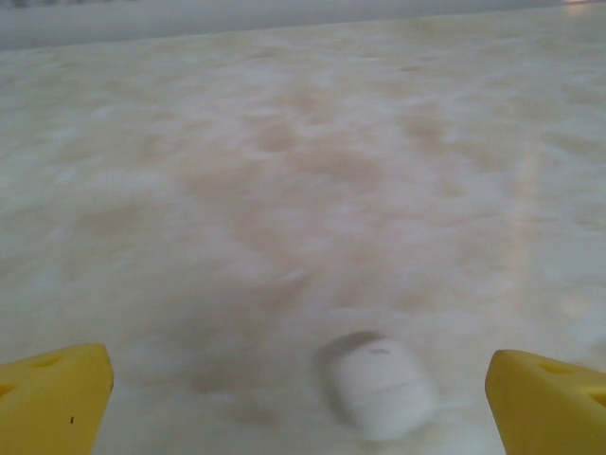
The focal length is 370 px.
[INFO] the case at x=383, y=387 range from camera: 19 cm.
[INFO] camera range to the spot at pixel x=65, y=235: 27 cm.
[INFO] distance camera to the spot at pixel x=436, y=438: 19 cm.
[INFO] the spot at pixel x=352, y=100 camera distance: 36 cm.
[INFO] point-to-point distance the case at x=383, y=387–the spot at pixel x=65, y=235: 24 cm.
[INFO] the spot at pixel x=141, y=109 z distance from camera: 35 cm.
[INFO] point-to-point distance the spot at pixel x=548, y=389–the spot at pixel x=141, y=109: 37 cm.
